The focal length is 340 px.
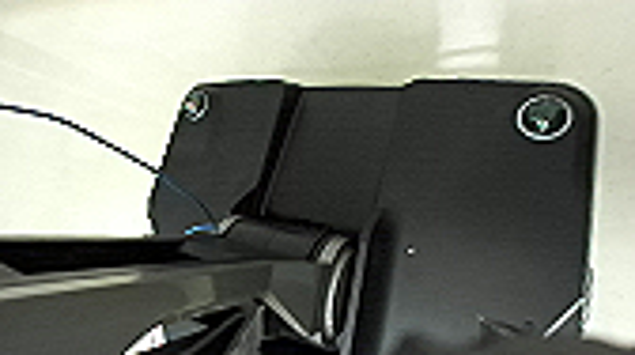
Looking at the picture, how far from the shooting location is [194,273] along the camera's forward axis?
0.733ft

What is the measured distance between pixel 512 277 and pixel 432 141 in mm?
181

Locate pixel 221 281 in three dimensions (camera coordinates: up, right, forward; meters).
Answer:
(-0.076, -0.069, 0.247)

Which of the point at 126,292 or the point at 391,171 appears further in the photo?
the point at 391,171

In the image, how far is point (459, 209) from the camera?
40.7cm

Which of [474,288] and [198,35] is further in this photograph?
[198,35]

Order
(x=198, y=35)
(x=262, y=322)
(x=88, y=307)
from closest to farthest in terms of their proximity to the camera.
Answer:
(x=88, y=307)
(x=262, y=322)
(x=198, y=35)

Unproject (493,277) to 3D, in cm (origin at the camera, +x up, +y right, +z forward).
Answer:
(-11.3, 19.7, 38.2)

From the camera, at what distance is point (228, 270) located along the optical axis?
10.00 inches

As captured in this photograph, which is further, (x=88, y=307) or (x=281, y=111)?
(x=281, y=111)

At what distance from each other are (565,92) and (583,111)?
2.9cm

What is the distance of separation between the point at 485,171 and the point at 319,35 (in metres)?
0.616

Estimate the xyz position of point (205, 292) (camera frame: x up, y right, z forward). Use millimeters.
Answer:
(-80, -76, 234)

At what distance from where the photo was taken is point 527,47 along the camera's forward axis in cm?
67.5

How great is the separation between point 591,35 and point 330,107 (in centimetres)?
51.3

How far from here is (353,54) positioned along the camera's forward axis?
825mm

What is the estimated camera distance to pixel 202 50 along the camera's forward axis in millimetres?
1029

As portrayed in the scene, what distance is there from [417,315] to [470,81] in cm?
29.8

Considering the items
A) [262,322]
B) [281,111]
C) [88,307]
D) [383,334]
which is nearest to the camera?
[88,307]

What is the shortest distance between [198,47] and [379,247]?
0.897 metres

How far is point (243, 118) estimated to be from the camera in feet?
1.910

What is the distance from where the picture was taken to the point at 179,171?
0.611m

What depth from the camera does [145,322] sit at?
0.629 ft
